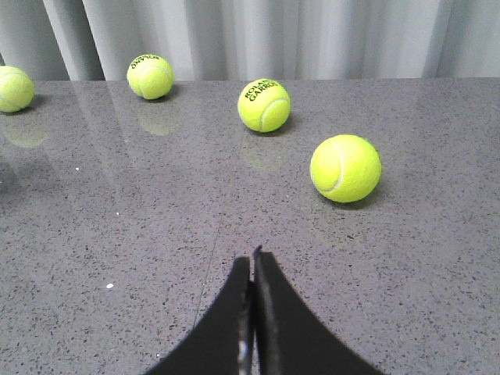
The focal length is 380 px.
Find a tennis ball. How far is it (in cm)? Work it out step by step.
Location: (346, 166)
Opposite edges: (310, 168), (381, 168)
Size in pixels = 381 - 310 = 71 px
Real size ~ 6.6 cm
Distance from the camera = focal length * real size / size in pixels = 380 * 6.6 / 71 = 35.3 cm
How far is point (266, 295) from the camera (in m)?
0.088
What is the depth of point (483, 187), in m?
0.395
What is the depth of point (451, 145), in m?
0.458
